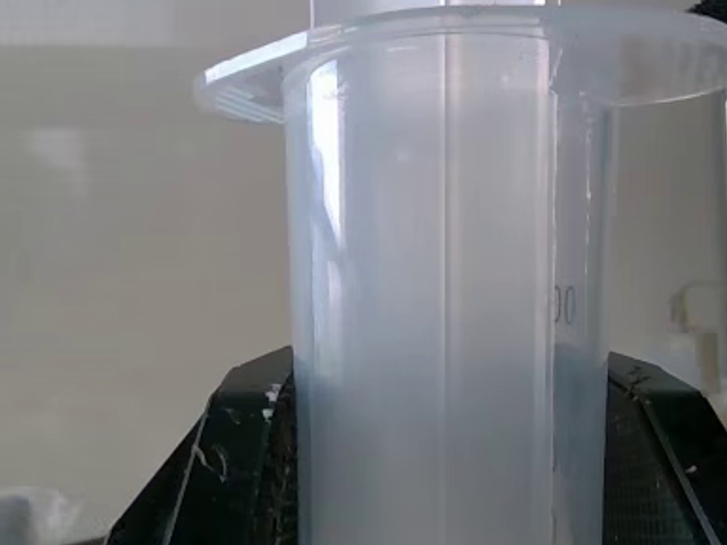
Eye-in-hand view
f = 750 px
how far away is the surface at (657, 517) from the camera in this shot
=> approx. 6.9 cm
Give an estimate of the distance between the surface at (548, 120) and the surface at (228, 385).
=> approx. 4.5 cm
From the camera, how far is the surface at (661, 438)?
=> approx. 7.3 cm
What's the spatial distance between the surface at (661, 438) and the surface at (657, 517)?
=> approx. 0.8 cm
